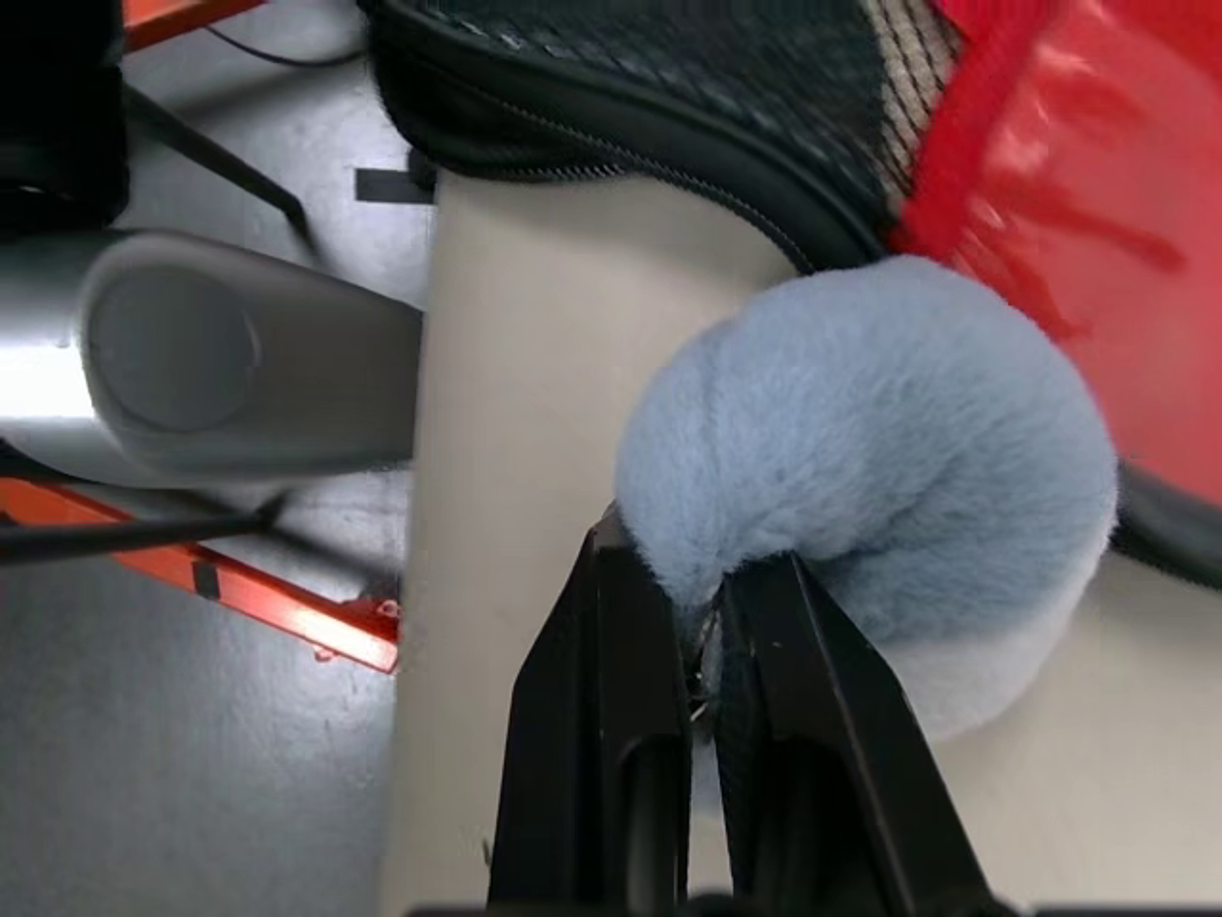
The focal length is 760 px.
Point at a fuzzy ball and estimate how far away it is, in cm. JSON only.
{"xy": [879, 461], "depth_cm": 7.8}
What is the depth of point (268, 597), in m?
0.765
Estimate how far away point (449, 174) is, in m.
0.162
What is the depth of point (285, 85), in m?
0.881
